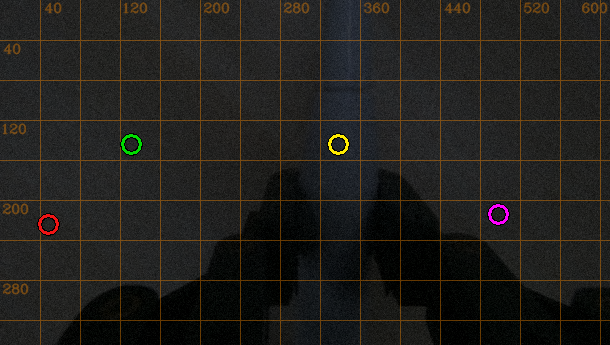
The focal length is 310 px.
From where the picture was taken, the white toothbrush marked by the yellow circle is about 8.3 centimetres away.
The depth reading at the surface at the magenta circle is 12.9 centimetres.
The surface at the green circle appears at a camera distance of 12.4 centimetres.
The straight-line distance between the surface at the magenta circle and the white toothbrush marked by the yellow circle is 8.9 centimetres.
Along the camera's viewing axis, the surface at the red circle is 12.9 centimetres out.
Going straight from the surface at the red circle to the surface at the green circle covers 5.0 centimetres.
